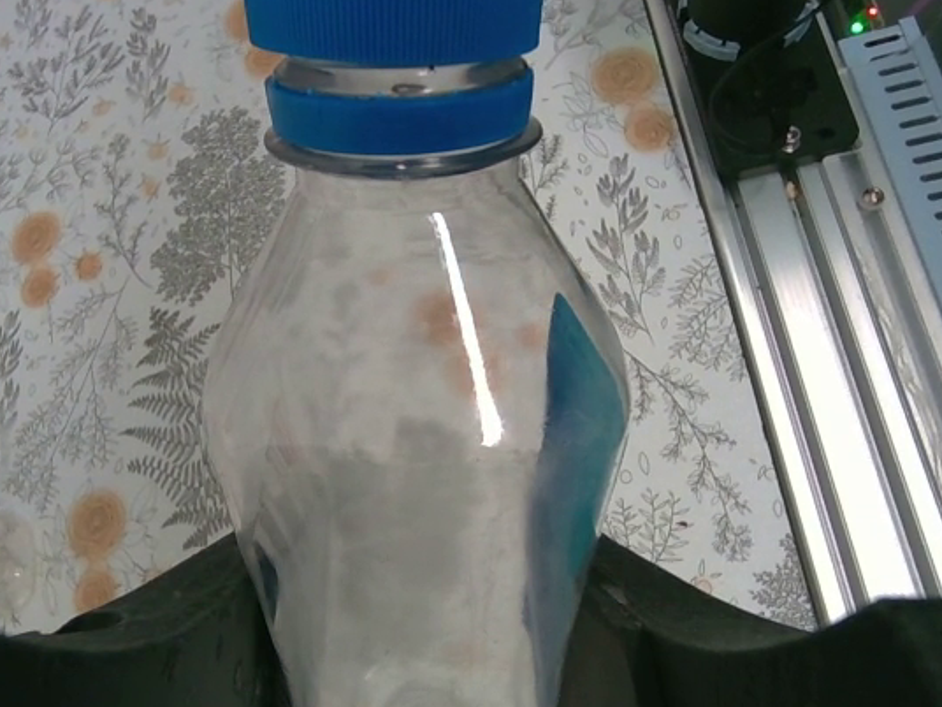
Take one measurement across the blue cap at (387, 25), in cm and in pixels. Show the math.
Real span ≈ 3.1 cm
Edge pixels: (250, 25), (538, 25)
Span in the image = 538 − 250 = 288 px
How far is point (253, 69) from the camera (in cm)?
47.3
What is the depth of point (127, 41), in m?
0.511
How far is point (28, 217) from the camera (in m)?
0.485
